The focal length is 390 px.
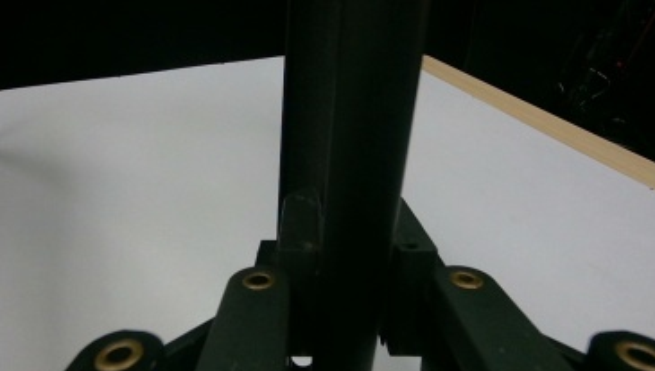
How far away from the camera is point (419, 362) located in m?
0.20

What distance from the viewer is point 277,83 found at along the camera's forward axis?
459mm

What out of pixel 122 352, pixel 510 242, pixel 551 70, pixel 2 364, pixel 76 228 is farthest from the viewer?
pixel 551 70

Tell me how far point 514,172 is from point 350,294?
31.6cm

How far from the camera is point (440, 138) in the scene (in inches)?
15.13

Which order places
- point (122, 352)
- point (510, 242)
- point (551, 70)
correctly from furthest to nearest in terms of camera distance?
1. point (551, 70)
2. point (510, 242)
3. point (122, 352)

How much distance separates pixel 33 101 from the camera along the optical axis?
0.38 meters

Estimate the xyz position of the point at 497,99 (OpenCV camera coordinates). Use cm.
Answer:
(22.3, -11.3, 52.6)

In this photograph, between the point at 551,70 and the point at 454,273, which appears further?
the point at 551,70

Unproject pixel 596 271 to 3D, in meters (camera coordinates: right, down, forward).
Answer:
(0.173, 0.056, 0.257)

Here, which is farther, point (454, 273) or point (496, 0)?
point (496, 0)

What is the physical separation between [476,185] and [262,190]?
0.567ft

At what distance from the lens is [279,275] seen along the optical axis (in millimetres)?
76

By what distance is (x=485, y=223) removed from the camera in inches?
11.32

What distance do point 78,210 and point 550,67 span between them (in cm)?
156.1

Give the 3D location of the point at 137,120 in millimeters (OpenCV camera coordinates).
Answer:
(-183, -62, 366)

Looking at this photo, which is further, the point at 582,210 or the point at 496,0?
the point at 496,0

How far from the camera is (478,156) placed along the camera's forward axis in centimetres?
36.1

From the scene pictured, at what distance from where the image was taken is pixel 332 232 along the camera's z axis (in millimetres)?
69

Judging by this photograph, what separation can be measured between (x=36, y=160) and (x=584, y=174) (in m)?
0.46

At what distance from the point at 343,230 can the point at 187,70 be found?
46.4cm

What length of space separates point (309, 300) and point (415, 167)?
0.27 meters

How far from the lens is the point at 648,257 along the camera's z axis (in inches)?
10.66
